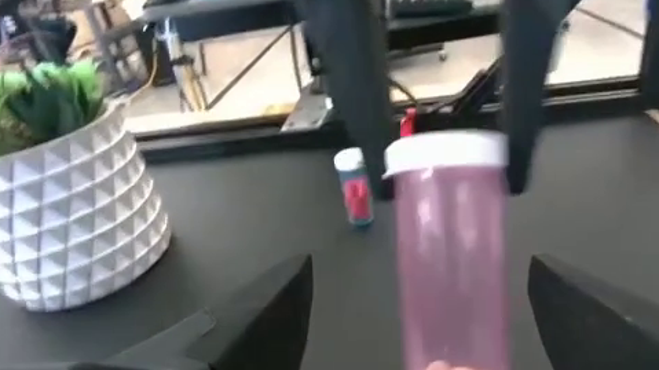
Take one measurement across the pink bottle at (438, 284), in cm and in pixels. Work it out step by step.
Physical span ≈ 2.3 cm
Opposite edges: (401, 286), (506, 283)
Span in the image = √((506 - 401)² + (286 - 283)²) = 105 px
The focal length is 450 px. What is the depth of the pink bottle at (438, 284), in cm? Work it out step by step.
Distance from the camera = focal length × physical span / span in the image = 450 × 2.3 / 105 = 9.9 cm
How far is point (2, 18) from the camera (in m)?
3.263
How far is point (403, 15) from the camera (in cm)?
83.4
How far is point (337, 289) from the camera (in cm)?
32.2
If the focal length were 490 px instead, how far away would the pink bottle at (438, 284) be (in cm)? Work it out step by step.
Distance from the camera = focal length × physical span / span in the image = 490 × 2.3 / 105 = 10.7 cm
